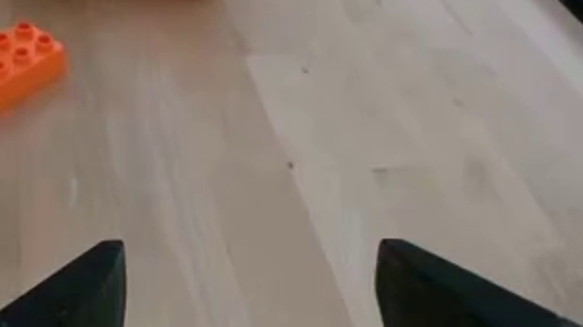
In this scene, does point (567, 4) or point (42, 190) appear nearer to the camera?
point (42, 190)

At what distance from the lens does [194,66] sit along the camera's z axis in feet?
1.20

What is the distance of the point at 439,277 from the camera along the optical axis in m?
0.09

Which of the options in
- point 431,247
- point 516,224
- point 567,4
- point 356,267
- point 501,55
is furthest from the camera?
point 567,4

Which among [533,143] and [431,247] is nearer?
[431,247]

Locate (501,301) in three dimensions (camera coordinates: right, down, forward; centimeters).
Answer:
(2.7, 1.8, 8.5)

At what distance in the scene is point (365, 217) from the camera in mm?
322

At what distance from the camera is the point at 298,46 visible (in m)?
0.41

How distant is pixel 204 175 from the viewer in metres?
0.31

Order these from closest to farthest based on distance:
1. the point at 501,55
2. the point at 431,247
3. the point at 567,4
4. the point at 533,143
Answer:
the point at 431,247 → the point at 533,143 → the point at 501,55 → the point at 567,4

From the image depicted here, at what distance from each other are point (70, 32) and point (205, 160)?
0.406 ft

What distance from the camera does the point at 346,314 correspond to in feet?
0.92

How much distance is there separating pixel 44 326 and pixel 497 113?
38.2 centimetres

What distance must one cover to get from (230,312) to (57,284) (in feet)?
0.61

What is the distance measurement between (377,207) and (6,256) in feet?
0.60

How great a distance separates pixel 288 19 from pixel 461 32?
13.4 centimetres

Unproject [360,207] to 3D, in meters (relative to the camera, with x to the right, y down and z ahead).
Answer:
(0.034, 0.023, 0.325)

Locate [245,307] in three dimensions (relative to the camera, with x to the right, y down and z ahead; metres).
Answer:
(-0.021, 0.062, 0.266)

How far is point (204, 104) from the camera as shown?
34.5cm

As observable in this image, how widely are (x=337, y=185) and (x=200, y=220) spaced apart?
8.0cm

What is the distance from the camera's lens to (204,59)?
37.2 centimetres

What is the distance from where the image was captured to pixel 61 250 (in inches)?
10.12

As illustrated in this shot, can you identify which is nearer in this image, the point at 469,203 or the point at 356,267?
the point at 356,267
